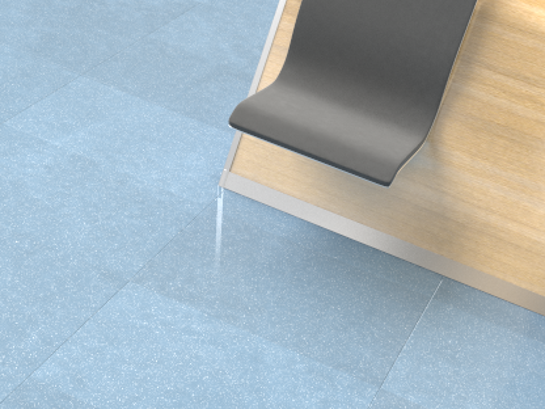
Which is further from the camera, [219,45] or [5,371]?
[219,45]

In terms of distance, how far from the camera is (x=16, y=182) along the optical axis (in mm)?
3464

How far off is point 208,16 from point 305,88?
4.80 feet

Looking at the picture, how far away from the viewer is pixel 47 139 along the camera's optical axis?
3719 mm

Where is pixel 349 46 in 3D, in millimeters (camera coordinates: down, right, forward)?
(-470, 229, 3469)

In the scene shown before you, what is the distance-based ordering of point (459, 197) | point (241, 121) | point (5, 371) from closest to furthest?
point (5, 371) < point (241, 121) < point (459, 197)

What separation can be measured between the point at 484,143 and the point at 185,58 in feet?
4.76

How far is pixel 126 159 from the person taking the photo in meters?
3.72

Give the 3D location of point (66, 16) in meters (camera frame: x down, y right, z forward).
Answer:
(-0.73, -0.80, 4.56)

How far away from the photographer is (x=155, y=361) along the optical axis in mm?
2893

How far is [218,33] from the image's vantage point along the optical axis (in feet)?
15.5

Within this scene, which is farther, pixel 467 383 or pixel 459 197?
pixel 459 197

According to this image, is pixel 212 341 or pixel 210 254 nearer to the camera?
pixel 212 341

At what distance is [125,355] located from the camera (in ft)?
9.48

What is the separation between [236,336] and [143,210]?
62 cm

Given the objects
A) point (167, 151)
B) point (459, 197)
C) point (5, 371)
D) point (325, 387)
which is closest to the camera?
point (5, 371)

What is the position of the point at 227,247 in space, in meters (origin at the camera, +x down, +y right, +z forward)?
(0.12, -0.13, 3.40)

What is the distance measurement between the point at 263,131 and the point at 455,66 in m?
0.64

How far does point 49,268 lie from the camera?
3135 millimetres

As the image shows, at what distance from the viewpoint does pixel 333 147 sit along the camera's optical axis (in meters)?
3.19

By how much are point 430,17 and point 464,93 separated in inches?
9.8

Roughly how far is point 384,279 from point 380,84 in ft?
1.91

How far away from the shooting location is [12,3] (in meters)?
4.56
